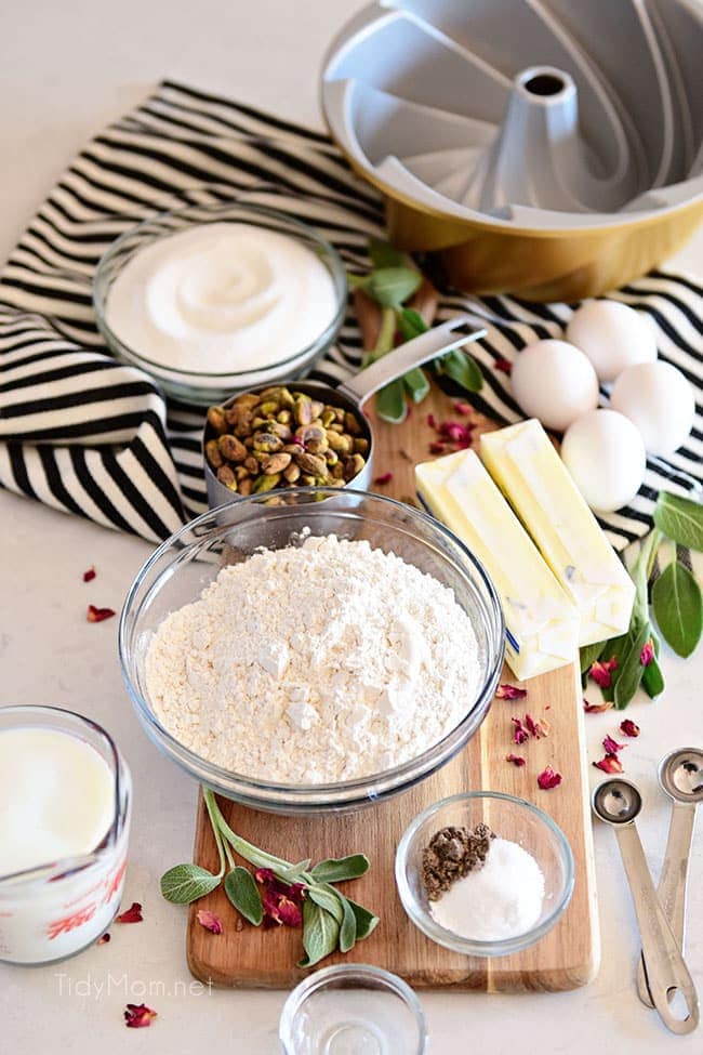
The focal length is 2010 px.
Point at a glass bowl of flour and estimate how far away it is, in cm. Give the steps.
Location: (310, 647)
Edges: (122, 657), (502, 641)
Apparent size = sqrt((502 - 122)**2 + (657 - 641)**2) = 380 px
Actual size ~ 16.3 cm
Distance = focal length * actual size / apparent size = 2010 * 16.3 / 380 = 86.2 cm
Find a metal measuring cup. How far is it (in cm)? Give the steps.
Location: (362, 391)
Edges: (207, 486), (475, 321)
Apparent size = sqrt((475 - 207)**2 + (486 - 321)**2) = 315 px
Actual size ~ 15.6 cm
Distance = focal length * actual size / apparent size = 2010 * 15.6 / 315 = 99.5 cm
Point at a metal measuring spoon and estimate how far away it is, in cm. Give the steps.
Location: (648, 907)
Edges: (611, 779), (685, 1032)
Apparent size = sqrt((685 - 611)**2 + (1032 - 779)**2) = 264 px
Actual size ~ 11.1 cm
Distance = focal length * actual size / apparent size = 2010 * 11.1 / 264 = 84.5 cm
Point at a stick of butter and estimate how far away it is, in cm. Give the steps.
Location: (504, 563)
Edges: (443, 459), (562, 664)
Apparent size = sqrt((562 - 443)**2 + (664 - 459)**2) = 237 px
Actual size ~ 10.9 cm
Distance = focal length * actual size / apparent size = 2010 * 10.9 / 237 = 92.4 cm
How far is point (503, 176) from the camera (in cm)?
106.8
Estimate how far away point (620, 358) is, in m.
1.021
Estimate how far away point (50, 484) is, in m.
1.000
